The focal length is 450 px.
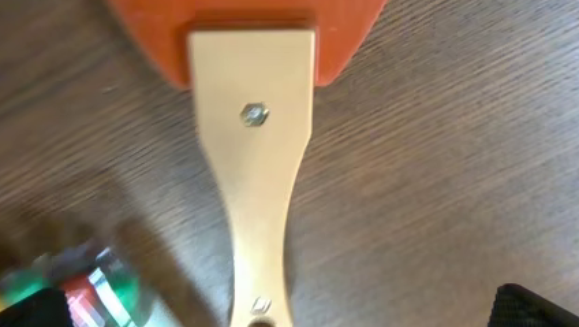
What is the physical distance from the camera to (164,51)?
4.85 inches

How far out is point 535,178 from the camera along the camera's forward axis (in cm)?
16.6

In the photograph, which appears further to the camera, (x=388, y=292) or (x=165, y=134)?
(x=388, y=292)

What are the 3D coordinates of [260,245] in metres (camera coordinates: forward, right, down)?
(0.152, -0.010, 0.028)

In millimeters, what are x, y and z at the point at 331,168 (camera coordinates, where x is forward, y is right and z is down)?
(158, 15, 2)

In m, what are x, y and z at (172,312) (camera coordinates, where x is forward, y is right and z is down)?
(0.185, -0.049, 0.062)

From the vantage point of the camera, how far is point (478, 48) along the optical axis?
0.141 meters

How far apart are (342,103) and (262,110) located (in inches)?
1.22

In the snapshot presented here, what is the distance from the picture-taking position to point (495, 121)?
0.502ft

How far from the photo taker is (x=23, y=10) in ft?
0.411

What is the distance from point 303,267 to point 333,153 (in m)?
0.052

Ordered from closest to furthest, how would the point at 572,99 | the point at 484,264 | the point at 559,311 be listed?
1. the point at 559,311
2. the point at 572,99
3. the point at 484,264

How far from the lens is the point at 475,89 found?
0.147 m

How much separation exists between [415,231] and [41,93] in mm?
141

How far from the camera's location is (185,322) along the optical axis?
0.189m

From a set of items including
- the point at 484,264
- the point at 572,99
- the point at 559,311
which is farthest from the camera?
the point at 484,264

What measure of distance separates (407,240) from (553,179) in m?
0.059

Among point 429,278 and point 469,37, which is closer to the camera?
point 469,37

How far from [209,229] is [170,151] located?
3.5cm

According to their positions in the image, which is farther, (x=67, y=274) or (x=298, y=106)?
(x=67, y=274)

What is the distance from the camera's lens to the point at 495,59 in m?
0.142

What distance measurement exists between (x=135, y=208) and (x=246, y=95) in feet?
0.215

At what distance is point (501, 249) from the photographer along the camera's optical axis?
182 mm
